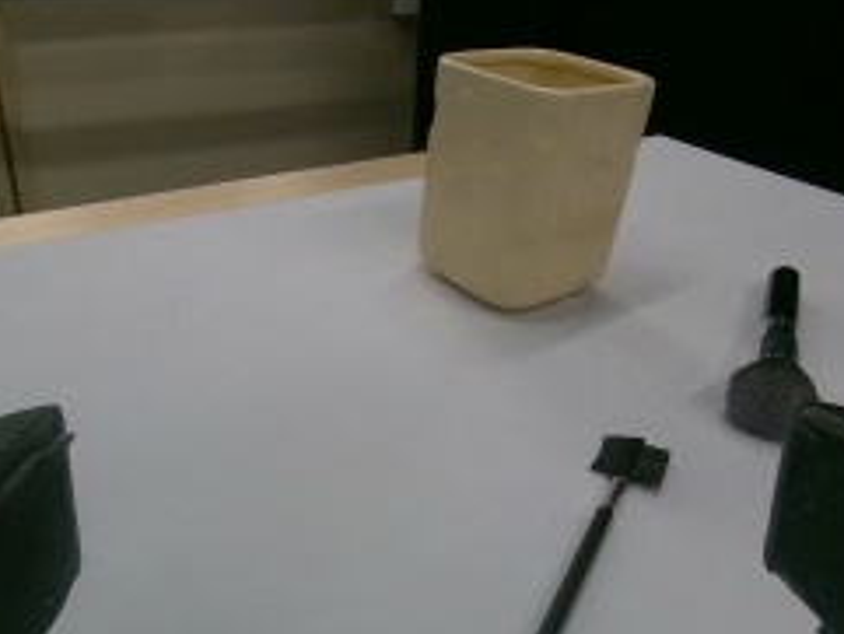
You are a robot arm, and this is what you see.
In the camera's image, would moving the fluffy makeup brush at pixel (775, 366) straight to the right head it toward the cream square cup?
No.
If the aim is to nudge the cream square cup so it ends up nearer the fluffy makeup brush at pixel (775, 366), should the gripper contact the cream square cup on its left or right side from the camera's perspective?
Left.
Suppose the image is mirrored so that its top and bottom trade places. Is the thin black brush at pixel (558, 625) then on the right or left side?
Right.
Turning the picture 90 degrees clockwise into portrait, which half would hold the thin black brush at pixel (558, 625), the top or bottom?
Bottom.
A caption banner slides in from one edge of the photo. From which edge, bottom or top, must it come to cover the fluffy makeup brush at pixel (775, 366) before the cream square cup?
Bottom.
